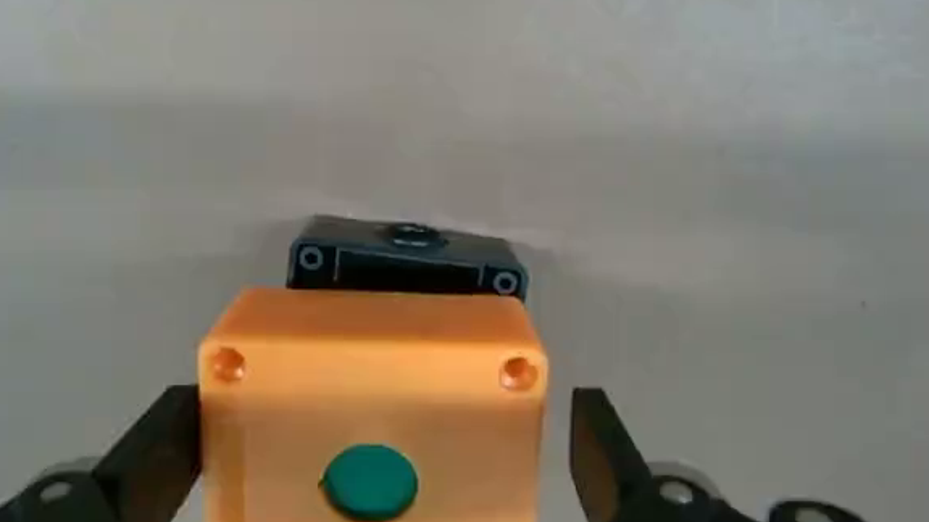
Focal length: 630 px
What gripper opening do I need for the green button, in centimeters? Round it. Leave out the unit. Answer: 2
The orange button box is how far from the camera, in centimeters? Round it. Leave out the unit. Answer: 13
